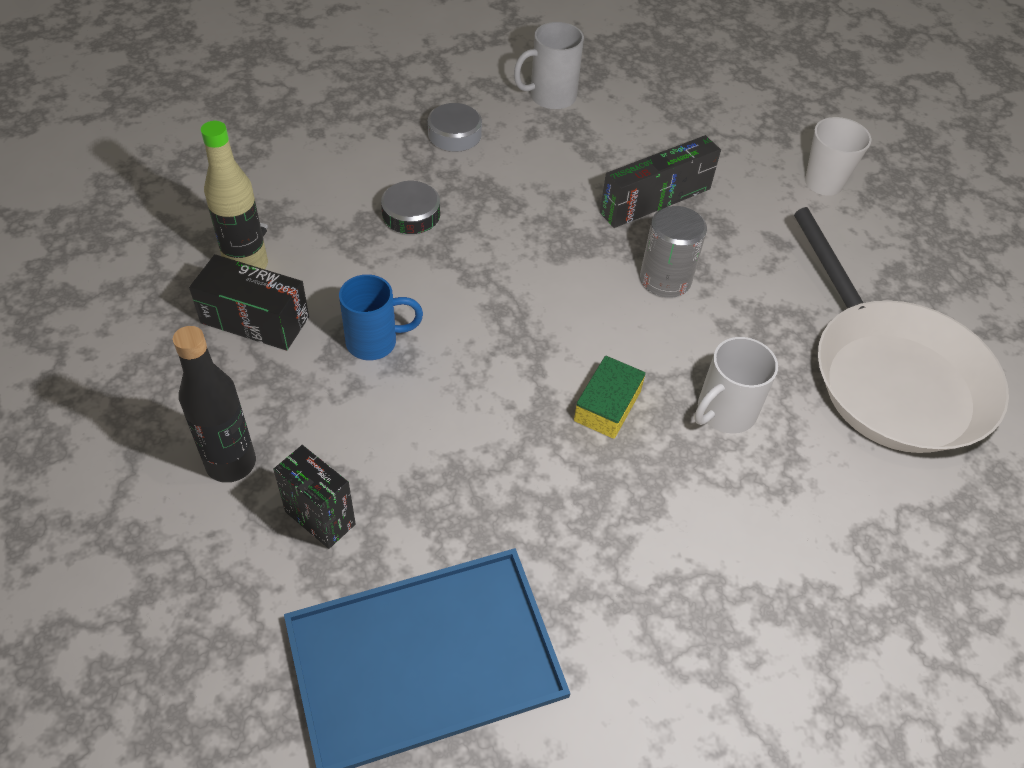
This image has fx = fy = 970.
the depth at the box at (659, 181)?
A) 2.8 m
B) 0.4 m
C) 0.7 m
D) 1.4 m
D) 1.4 m
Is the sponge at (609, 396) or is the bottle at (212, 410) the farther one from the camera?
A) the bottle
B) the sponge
B) the sponge
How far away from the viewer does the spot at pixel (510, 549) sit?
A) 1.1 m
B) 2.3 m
A) 1.1 m
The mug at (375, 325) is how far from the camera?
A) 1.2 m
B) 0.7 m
A) 1.2 m
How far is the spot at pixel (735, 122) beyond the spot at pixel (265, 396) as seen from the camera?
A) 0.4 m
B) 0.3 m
A) 0.4 m
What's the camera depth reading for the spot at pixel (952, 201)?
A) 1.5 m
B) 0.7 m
A) 1.5 m
